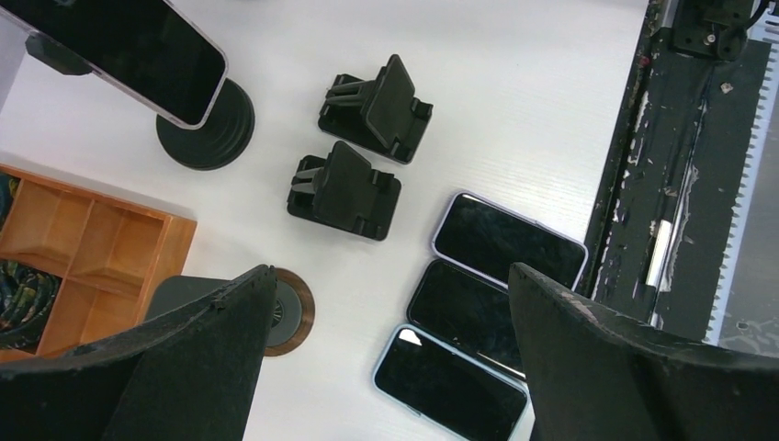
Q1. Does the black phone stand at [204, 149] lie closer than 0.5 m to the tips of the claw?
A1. Yes

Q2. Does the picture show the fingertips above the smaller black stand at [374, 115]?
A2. No.

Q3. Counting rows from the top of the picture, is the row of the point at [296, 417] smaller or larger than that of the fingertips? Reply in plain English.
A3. The row number is larger for the point at [296, 417].

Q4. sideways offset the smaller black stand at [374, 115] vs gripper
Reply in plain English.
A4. Looks like 0.015 m left.

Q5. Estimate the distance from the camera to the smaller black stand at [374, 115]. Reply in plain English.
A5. 0.350 m, roughly.

